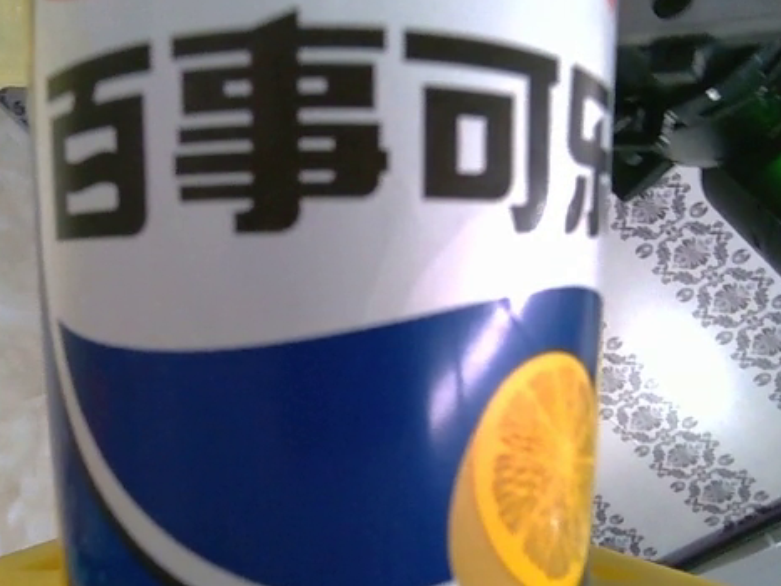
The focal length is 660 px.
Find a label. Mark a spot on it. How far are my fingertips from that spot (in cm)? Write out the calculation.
Where the fingertips would meet: at (330, 567), depth ~ 9.4 cm
Label: at (323, 138), depth ~ 4.7 cm
Ahead = object depth - fingertip depth = 4.7 - 9.4 = -4.7 cm
Right of the fingertips ~ -0.1 cm
Down from the fingertips ~ -4.8 cm
Total distance = sqrt(ahead**2 + right**2 + down**2) = sqrt((-4.7)**2 + (-0.1)**2 + (-4.8)**2) = 6.7 cm
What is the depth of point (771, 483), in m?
0.557
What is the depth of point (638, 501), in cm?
61.9
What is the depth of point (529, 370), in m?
0.053
